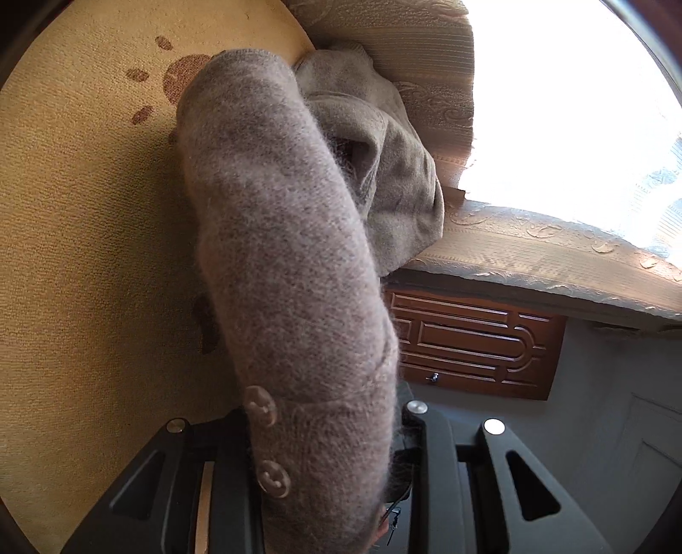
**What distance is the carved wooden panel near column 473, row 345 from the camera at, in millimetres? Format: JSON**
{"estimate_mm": 1779}

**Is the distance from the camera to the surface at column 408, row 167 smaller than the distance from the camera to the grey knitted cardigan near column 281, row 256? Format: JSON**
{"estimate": false}

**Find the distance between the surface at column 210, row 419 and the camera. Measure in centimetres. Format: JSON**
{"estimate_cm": 16.1}

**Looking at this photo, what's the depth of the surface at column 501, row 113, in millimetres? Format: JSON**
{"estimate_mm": 231}

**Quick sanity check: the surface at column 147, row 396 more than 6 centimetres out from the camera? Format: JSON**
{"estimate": true}

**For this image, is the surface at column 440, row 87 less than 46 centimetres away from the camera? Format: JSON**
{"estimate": true}

